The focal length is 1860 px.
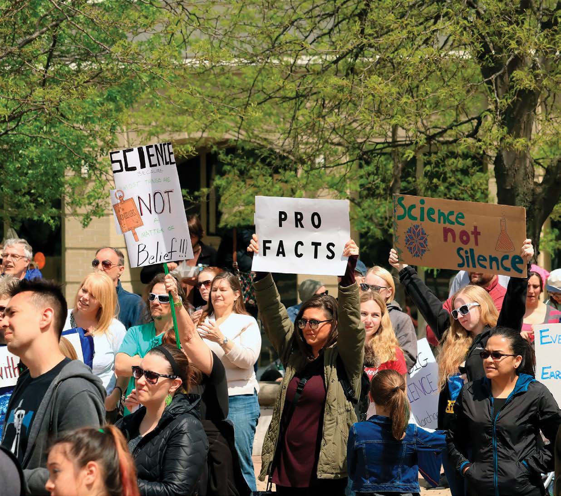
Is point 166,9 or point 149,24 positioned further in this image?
point 166,9

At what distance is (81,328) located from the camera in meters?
14.0

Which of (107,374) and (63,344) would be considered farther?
(107,374)

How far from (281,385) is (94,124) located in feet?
33.4

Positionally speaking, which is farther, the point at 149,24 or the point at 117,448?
the point at 149,24

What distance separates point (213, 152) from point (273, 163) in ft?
37.2

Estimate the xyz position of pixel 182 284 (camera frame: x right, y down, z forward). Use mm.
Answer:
(-942, 348, 17953)

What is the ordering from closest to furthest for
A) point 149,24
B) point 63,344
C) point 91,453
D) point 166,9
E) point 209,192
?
point 91,453 → point 63,344 → point 149,24 → point 166,9 → point 209,192

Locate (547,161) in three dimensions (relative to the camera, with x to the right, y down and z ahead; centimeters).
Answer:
(350, -113, 2444)

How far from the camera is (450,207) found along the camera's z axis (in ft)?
44.2

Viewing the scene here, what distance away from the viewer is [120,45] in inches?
727

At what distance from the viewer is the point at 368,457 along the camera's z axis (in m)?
11.1

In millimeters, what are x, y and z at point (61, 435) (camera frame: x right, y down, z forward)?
(-806, 689, 6844)

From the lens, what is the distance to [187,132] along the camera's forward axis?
1142 inches

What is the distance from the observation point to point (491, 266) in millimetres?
12898

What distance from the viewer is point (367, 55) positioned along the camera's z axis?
21687 millimetres

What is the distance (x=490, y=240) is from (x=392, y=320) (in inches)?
112

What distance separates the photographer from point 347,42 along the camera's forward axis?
20891 millimetres

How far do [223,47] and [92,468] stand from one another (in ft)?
60.2

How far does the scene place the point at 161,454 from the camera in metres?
8.98

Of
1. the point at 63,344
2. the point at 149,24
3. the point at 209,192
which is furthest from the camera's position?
the point at 209,192

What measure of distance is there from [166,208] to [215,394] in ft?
7.41

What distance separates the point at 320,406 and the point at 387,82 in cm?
817
